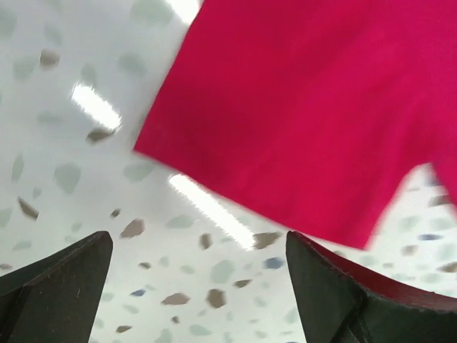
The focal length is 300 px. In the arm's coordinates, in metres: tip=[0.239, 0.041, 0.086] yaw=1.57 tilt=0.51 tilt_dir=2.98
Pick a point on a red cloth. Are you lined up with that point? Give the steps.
Red cloth: at (299, 108)
Going straight down, the gripper lands at: (192, 188)
Error right in the picture ≈ 0.073 m
Error up in the picture ≈ 0.056 m
Picture right, in the arm's axes = (cos(yaw), sin(yaw)) = (cos(1.57), sin(1.57)) = (0.001, 1.000)
Picture up, in the arm's axes = (-sin(yaw), cos(yaw)) = (-1.000, 0.001)
Move = error right * picture right + error up * picture up = 0.073 * (0.001, 1.000) + 0.056 * (-1.000, 0.001) = (-0.056, 0.073) m
Goal = tip + move = (0.239, 0.041) + (-0.056, 0.073) = (0.183, 0.114) m
Length of the move = sqrt((-0.056)^2 + 0.073^2) = 0.092 m
Lined up (within 0.02 m)? 0.092 >= 0.02, so no
